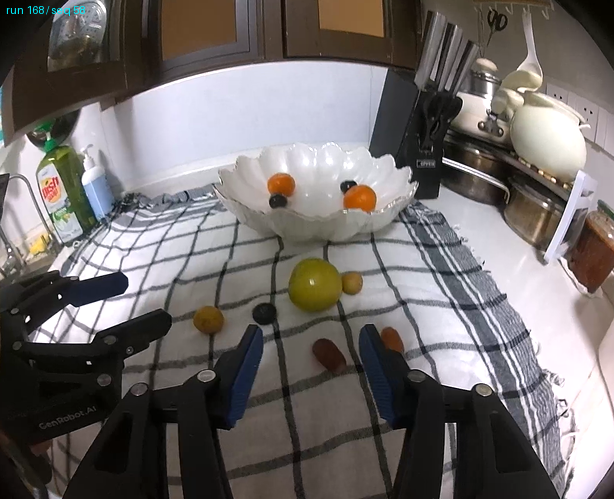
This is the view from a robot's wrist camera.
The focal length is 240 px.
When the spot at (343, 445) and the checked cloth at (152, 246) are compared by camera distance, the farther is the checked cloth at (152, 246).
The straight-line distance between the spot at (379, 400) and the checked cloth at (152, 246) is 36.3 centimetres.
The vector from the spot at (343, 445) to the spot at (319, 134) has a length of 52.3 centimetres.
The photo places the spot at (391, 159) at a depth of 36.6 centimetres.
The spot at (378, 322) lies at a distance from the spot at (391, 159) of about 28.4 centimetres.
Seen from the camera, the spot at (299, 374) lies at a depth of 16.6 centimetres.
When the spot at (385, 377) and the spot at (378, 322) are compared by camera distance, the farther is the spot at (378, 322).
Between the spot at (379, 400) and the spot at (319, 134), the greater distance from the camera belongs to the spot at (319, 134).
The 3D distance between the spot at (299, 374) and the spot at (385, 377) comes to 11.0 centimetres.
